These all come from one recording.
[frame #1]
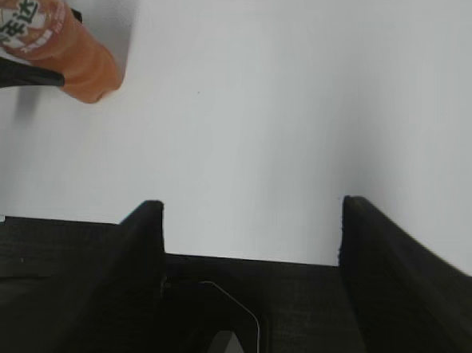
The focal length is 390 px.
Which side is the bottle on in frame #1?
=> left
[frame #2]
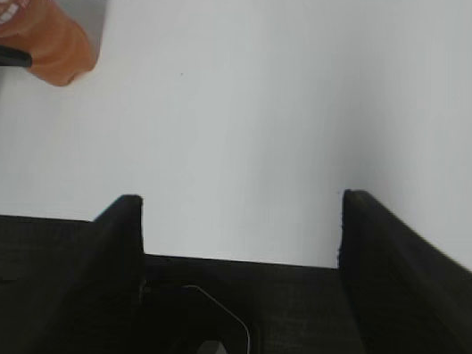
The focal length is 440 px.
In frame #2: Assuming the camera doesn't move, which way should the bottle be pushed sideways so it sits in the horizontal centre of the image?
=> right
